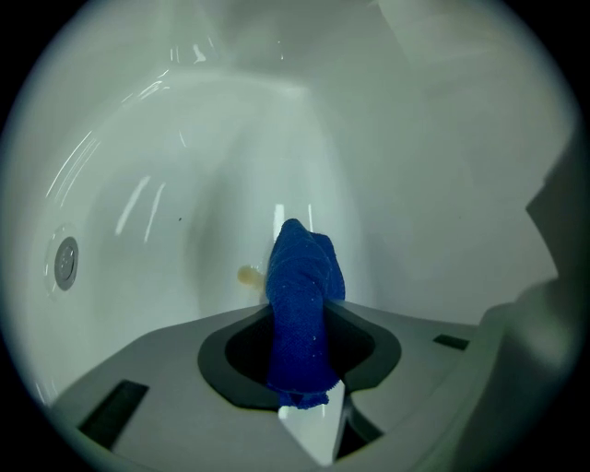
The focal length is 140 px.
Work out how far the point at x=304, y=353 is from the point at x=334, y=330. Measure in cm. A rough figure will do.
Roughly 2 cm

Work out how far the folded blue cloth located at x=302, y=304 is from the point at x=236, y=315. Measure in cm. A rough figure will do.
Roughly 4 cm

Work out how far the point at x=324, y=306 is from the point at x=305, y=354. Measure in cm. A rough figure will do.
Roughly 3 cm

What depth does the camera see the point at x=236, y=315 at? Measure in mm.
Roughly 69 mm

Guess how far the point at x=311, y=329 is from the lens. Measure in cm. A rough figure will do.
Roughly 7 cm

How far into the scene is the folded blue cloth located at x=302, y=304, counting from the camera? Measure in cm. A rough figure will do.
Roughly 8 cm

